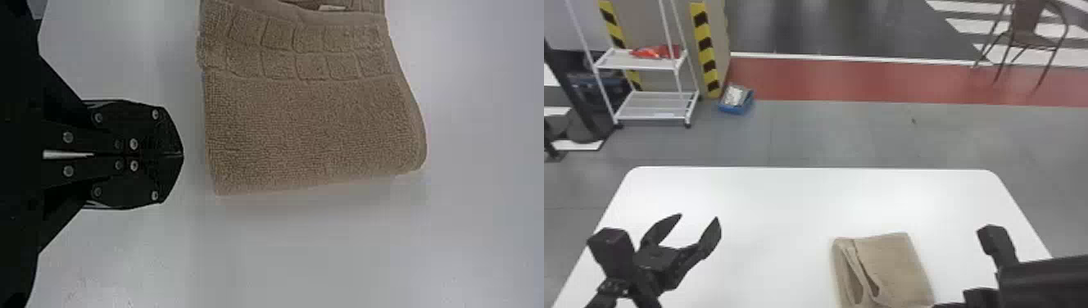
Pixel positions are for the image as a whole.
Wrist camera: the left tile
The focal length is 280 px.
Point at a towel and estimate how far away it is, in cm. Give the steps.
Pixel: (308, 128)
Endpoints: (205, 97), (404, 80)
Apparent span = √((404 - 205)² + (97 - 80)²) = 200 px
Actual span ≈ 17.9 cm
Distance = focal length · actual span / apparent span = 280 · 17.9 / 200 = 25.1 cm
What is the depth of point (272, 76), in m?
0.24
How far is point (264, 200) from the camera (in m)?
0.24
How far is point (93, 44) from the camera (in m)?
0.27
